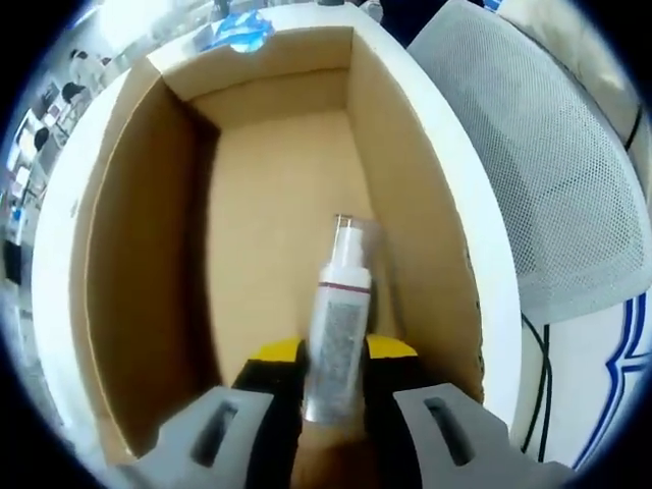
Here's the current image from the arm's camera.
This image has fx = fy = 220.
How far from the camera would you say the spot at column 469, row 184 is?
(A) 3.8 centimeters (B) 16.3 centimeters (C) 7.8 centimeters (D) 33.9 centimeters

(B)

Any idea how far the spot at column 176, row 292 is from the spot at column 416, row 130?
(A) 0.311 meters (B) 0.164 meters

(B)

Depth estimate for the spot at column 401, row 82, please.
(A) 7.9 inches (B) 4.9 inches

(A)

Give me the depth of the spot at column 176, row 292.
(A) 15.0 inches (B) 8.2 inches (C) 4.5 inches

(C)

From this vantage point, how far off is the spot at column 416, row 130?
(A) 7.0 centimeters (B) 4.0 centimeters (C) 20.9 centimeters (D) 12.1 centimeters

(A)

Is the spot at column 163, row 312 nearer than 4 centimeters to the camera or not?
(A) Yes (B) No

(B)

